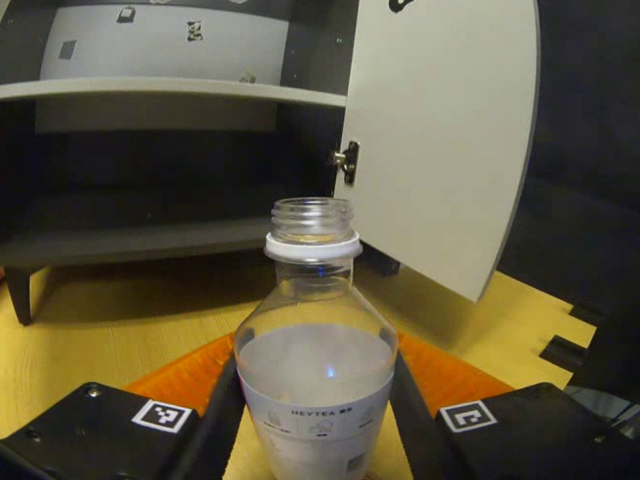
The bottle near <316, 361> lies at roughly 0.099 m from the camera.
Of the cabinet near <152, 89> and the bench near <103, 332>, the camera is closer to the cabinet.
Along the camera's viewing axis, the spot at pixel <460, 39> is 0.214 m out.
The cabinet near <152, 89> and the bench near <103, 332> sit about 0.318 m from each other.
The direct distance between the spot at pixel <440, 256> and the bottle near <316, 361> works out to 0.216 m.
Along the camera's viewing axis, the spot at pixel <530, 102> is 0.179 m out.
